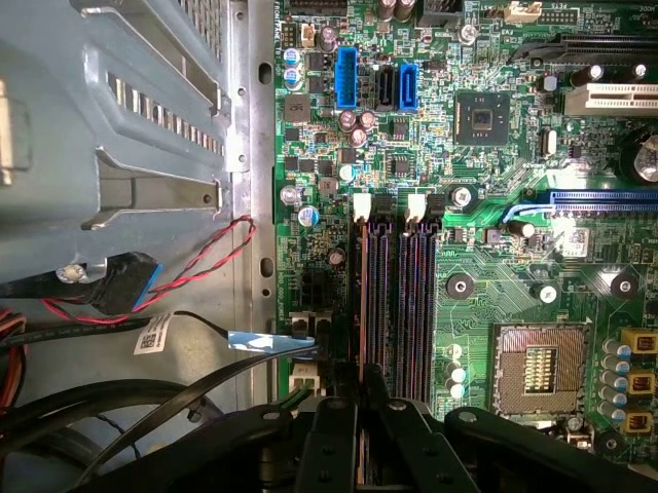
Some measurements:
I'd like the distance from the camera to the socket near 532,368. Close to 18.2 cm.
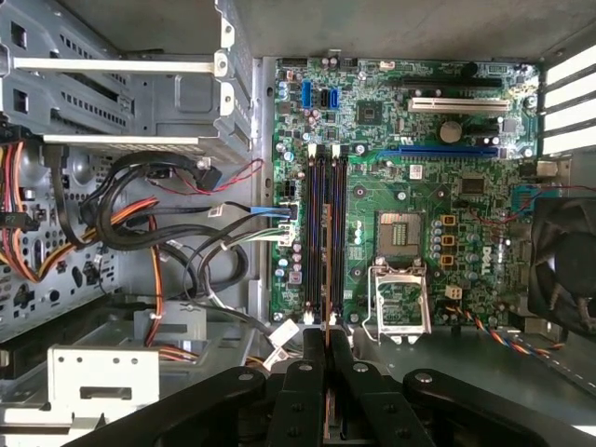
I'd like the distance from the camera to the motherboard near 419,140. Close to 33.5 cm.
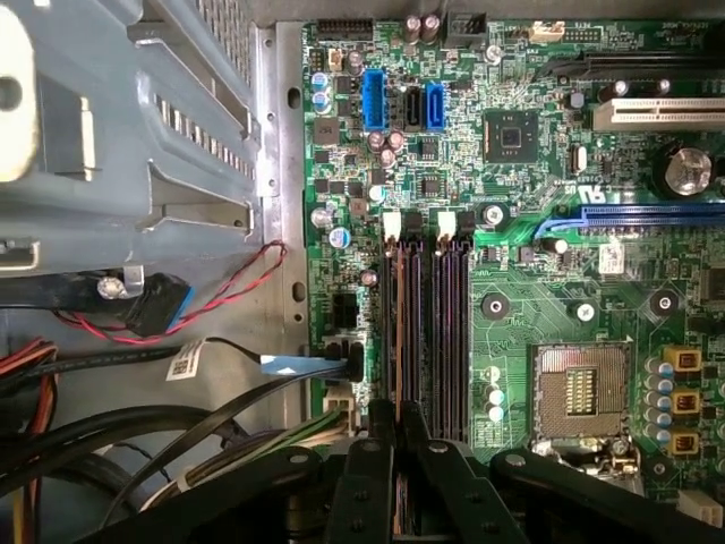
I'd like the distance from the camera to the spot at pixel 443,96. Close to 17.7 cm.
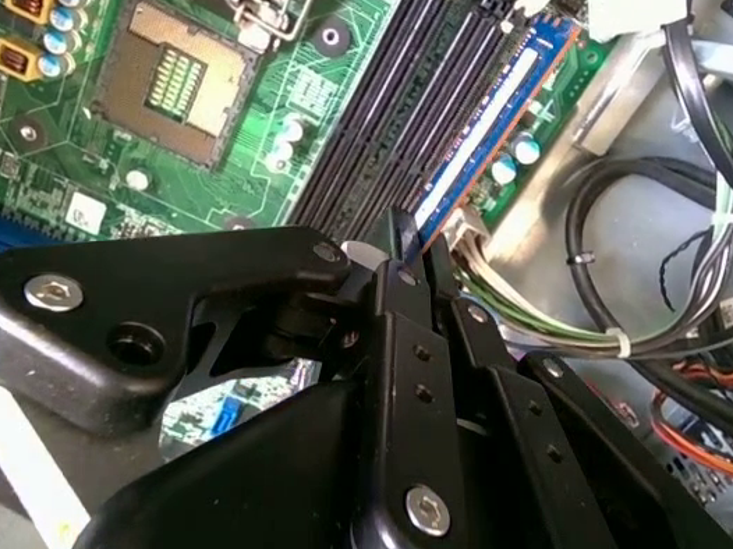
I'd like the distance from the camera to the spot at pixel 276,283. Close to 9.9 cm.
